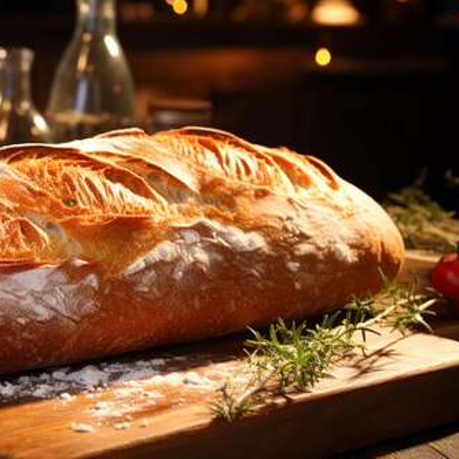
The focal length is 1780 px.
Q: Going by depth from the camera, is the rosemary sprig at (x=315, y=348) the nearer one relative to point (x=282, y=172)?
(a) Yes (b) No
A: (a)
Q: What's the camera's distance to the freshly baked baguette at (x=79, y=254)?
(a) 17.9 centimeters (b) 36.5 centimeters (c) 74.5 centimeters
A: (c)
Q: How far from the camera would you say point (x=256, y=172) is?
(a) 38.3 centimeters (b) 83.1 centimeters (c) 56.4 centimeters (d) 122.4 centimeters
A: (b)
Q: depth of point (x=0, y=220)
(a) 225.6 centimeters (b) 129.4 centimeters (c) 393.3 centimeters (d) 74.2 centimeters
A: (d)
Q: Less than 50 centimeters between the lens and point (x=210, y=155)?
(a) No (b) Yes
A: (a)
